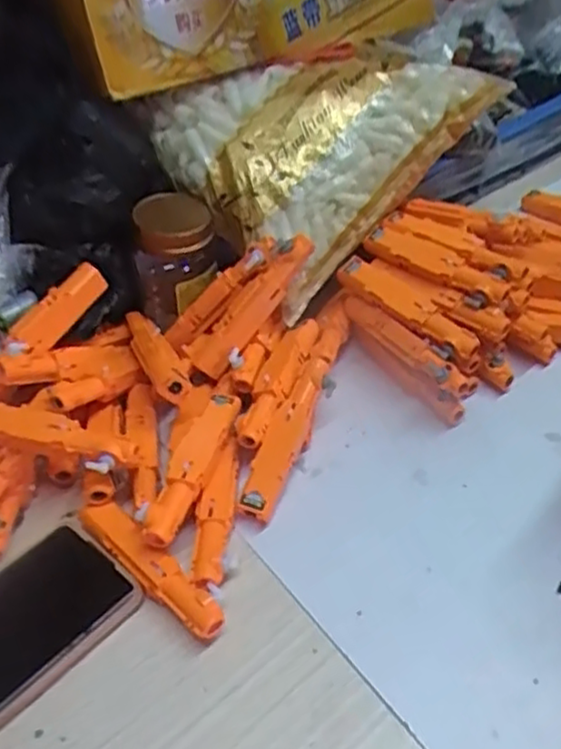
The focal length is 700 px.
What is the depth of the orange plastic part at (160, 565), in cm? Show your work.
Edges: (86, 504), (218, 635)
Actual size ~ 10.7 cm
Size in the image = sqrt((218 - 86)**2 + (635 - 504)**2) = 186 px
Distance = focal length * actual size / size in the image = 700 * 10.7 / 186 = 40.3 cm
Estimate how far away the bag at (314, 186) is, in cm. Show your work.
Edges: (507, 81), (286, 322)
Actual size ~ 26.0 cm
Size in the image = sqrt((507 - 286)**2 + (322 - 81)**2) = 327 px
Distance = focal length * actual size / size in the image = 700 * 26.0 / 327 = 55.7 cm
